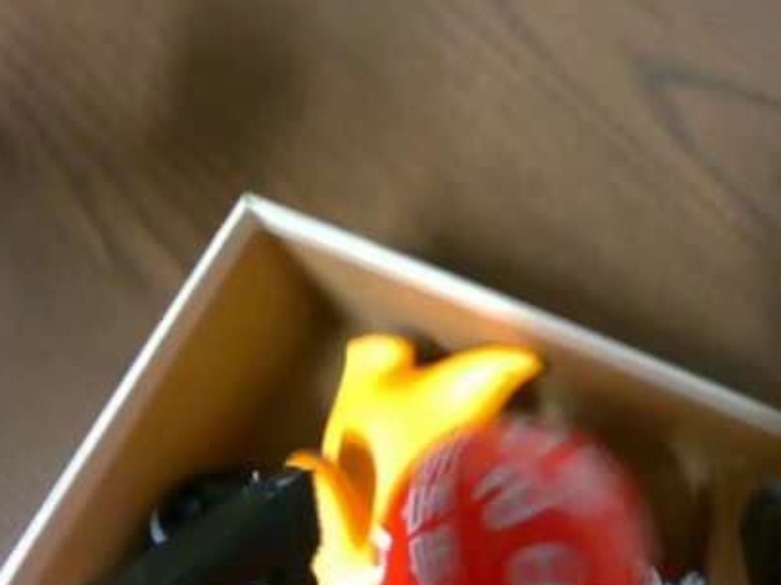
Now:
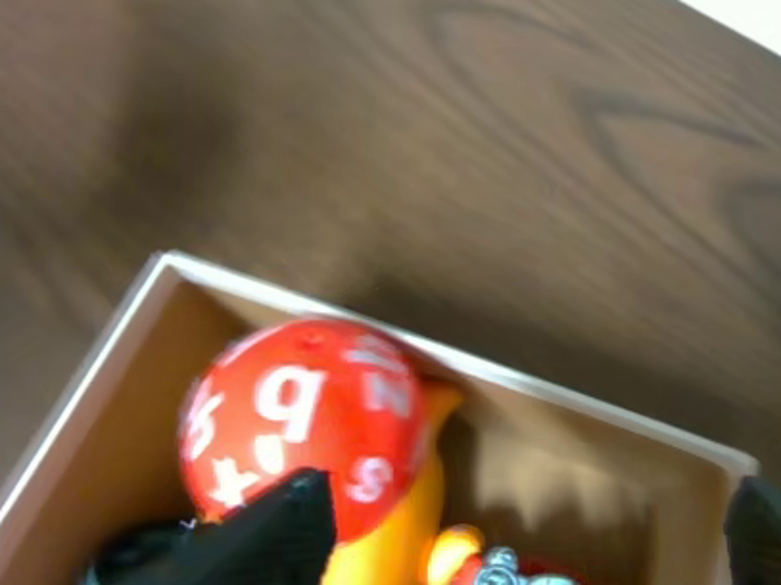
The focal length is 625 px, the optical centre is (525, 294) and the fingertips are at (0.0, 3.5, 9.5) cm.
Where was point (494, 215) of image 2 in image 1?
[555, 181]
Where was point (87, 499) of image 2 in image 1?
[154, 448]
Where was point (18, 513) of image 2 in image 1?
[87, 470]
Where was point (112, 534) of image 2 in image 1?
[176, 482]
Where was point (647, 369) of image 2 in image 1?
[705, 346]
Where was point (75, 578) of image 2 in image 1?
[139, 528]
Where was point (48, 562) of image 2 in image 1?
[116, 512]
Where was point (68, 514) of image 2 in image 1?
[136, 463]
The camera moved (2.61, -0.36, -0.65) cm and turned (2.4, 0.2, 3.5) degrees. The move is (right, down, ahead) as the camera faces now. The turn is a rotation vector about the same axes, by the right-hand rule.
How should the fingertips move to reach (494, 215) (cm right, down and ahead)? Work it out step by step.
In image 1: (555, 181)
Lens distortion: small
Without the rotation = (555, 181) rotated by (-2.4, -0.2, -3.5) degrees = (547, 206)
Parallax in x = 547 - 494 = 53 px
Pixels from centre = 547 - 525 = 22 px
Depth = (focal length * move right - pixels from centre * move ahead) / parallax = (625 * 2.61 - 22 * (-0.65)) / 53 = (1631.25 - (-14.3)) / 53 = 1645.55 / 53 = 31.0 cm
Right of the camera = (x - centre x) * depth / focal length = (494 - 525) * 31.0 / 625 = -1.5 cm
Down from the camera = (y - centre y) * depth / focal length = (215 - 294) * 31.0 / 625 = -3.9 cm
From the fingertips = (right, down, depth) - fingertips = (-1.5, -3.9, 31.0) - (0.0, 3.5, 9.5) = (-1.5, -7.4, 21.5) cm
Between the fingers? no
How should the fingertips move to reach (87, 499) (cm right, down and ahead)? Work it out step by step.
In image 1: (154, 448)
Lens distortion: small
Without the rotation = (154, 448) rotated by (-2.4, -0.2, -3.5) degrees = (158, 499)
Parallax in x = 158 - 87 = 71 px
Pixels from centre = 158 - 525 = -367 px
Depth = (focal length * move right - pixels from centre * move ahead) / parallax = (625 * 2.61 - (-367) * (-0.65)) / 71 = (1631.25 - 238.55) / 71 = 1392.7 / 71 = 19.6 cm
Right of the camera ~ -13.9 cm
Down from the camera ~ 6.5 cm
From the fingertips = (right, down, depth) - fingertips = (-13.9, 6.5, 19.6) - (0.0, 3.5, 9.5) = (-13.9, 3.0, 10.1) cm
Between the fingers? no
